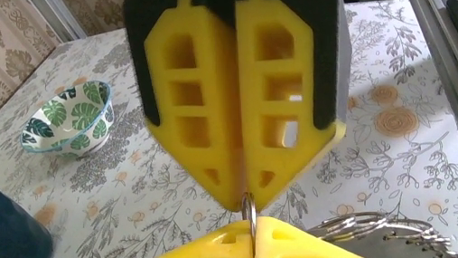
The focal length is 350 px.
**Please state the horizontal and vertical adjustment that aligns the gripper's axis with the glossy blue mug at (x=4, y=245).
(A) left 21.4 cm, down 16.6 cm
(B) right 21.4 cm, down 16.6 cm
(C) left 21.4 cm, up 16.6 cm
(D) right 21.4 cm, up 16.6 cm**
A

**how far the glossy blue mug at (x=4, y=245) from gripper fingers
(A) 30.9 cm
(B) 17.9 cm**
A

